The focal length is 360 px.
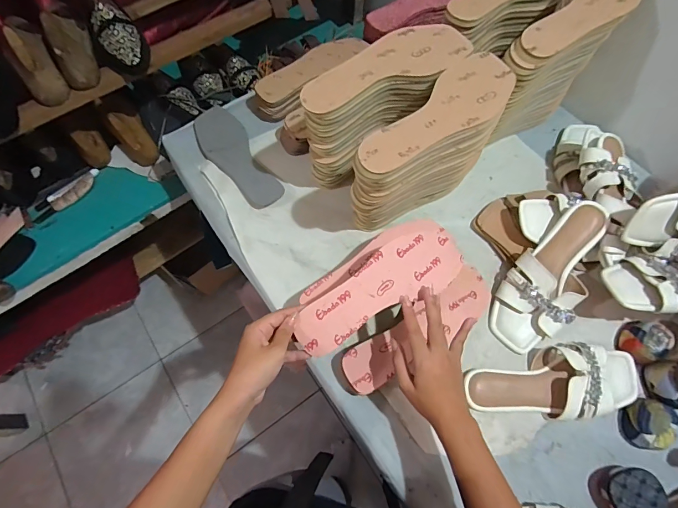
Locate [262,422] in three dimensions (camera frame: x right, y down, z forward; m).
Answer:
(-0.262, 0.576, 1.215)

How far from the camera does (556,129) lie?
2.208ft

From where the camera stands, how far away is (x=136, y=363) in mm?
1253

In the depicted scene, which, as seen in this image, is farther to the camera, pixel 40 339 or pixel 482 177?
pixel 40 339

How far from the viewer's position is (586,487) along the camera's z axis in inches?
17.92

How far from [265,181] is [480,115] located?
1.169 ft

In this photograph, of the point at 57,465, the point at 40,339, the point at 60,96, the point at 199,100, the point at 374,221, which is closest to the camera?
the point at 374,221

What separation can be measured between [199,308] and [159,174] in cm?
58.2

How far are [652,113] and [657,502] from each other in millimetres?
585

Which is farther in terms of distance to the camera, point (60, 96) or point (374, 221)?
point (60, 96)

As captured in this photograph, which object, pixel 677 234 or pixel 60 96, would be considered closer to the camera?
pixel 677 234

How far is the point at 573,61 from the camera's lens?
20.57 inches

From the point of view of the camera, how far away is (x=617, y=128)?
619 mm

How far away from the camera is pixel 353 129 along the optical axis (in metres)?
0.500

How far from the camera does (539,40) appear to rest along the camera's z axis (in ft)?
1.469

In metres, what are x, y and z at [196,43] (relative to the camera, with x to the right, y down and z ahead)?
(-0.288, -0.425, 0.719)

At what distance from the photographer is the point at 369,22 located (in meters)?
0.677

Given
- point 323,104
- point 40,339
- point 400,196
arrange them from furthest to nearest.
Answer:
1. point 40,339
2. point 400,196
3. point 323,104

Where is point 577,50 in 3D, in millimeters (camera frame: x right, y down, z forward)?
(325, -278, 484)

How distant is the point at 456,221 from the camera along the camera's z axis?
1.990 ft

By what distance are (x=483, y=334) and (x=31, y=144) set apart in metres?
0.957

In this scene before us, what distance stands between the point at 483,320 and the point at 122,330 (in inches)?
48.36

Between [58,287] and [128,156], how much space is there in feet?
1.445
